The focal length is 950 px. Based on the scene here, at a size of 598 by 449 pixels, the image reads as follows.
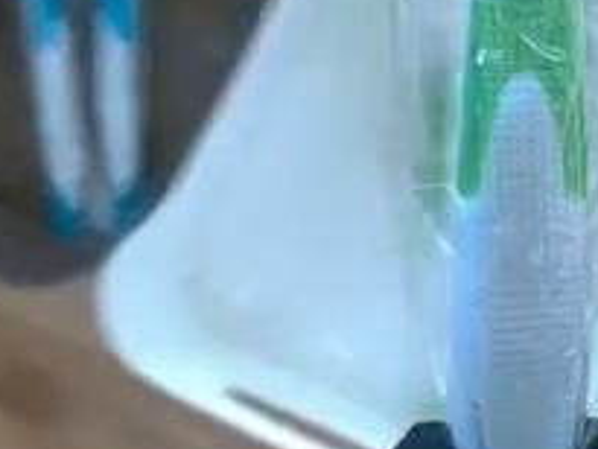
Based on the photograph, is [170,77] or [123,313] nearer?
[123,313]

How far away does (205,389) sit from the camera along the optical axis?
26.1cm

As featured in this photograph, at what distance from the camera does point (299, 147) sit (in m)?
0.328

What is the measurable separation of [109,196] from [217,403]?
9.5 cm

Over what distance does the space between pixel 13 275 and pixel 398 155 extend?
135mm

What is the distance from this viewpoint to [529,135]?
0.096 metres

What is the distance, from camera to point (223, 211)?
1.069 ft

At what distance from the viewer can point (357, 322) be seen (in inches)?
12.78

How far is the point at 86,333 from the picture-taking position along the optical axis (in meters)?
0.333

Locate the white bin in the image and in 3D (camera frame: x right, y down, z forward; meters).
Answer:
(363,263), at (0.023, 0.014, 0.325)

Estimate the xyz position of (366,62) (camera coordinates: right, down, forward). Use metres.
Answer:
(0.024, -0.054, 0.327)

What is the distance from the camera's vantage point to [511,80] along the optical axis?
0.095 meters

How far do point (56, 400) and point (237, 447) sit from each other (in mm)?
63

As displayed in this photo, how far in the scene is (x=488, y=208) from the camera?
9.8 centimetres

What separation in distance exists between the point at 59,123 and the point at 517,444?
9.69 inches

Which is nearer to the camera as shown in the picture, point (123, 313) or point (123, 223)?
point (123, 313)

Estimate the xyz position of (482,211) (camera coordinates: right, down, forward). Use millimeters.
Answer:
(19, -1, 99)
